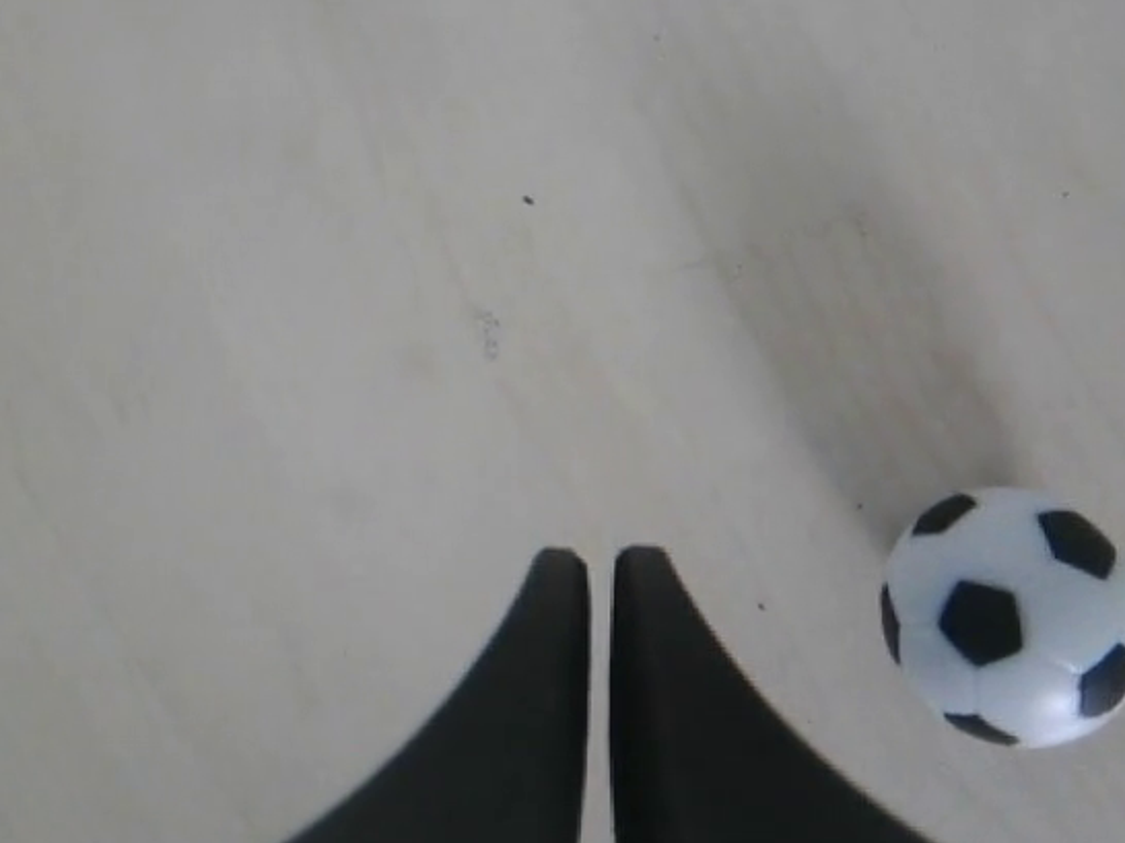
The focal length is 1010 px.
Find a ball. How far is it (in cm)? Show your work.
Position in the image: (1014, 611)
Opposite edges: (919, 694), (1109, 542)
Span in the image = sqrt((1109 - 919)**2 + (694 - 542)**2) = 243 px
Physical span ~ 3.2 cm
Distance = focal length * physical span / span in the image = 1010 * 3.2 / 243 = 13.3 cm
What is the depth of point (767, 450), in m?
0.167
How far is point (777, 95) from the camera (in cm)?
16.5
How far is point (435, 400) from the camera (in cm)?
17.7
